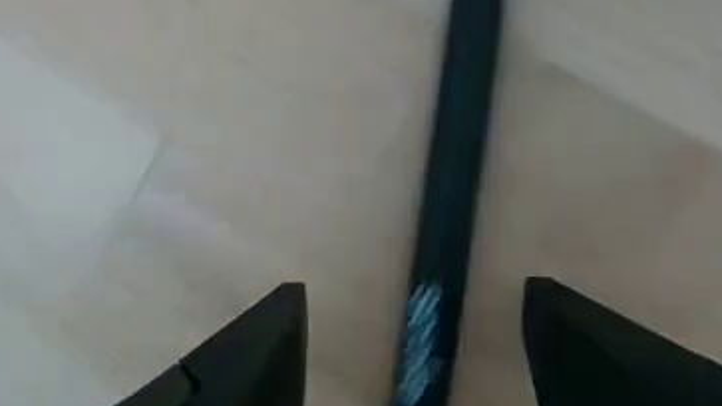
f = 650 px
how far do I still have to push forward to be even with the black pen located at 442,253
Measure in metres. Around 0.01 m forward.
Determine whether the gripper is lined up with the black pen located at 442,253 to a tolerance of 0.02 m. Answer yes or no. yes
